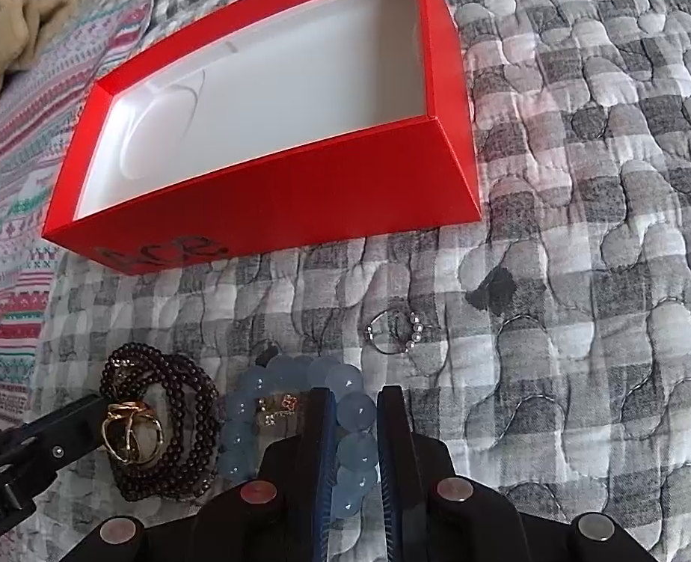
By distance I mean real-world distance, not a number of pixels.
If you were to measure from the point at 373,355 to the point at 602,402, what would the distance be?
7.7 centimetres

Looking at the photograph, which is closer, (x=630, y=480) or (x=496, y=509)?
(x=496, y=509)

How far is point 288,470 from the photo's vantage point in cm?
8.8

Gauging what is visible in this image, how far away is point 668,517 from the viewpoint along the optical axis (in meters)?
0.094

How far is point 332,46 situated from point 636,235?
0.415 feet

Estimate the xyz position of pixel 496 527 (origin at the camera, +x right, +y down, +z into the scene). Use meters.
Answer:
(0.025, 0.041, 0.066)

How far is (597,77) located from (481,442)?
0.467 ft

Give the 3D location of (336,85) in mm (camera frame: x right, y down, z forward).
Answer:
(-4, -68, 150)

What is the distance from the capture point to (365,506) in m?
0.137

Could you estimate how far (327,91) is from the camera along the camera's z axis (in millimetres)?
151

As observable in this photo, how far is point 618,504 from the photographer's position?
0.103 metres

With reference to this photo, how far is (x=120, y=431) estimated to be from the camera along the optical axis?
184mm

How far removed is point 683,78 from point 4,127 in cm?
87.0

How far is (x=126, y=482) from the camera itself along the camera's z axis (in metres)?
0.177

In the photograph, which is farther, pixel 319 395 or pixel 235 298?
pixel 235 298

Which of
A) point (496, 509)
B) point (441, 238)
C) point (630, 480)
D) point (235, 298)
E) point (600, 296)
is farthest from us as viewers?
point (235, 298)

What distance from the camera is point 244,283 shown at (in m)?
0.191
